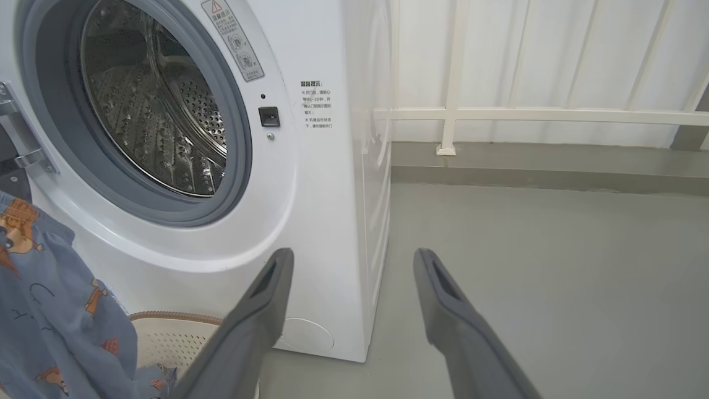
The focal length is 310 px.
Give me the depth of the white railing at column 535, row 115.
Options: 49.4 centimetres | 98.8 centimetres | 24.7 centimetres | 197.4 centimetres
98.8 centimetres
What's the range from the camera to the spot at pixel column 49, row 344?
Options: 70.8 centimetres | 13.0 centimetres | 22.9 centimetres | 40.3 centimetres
22.9 centimetres
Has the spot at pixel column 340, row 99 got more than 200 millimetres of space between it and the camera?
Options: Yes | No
Yes
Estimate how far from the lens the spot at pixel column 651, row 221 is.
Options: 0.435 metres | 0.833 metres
0.833 metres
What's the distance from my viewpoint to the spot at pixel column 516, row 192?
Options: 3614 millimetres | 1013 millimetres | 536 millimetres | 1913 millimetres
1013 millimetres
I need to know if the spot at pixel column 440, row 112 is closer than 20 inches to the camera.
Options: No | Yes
No
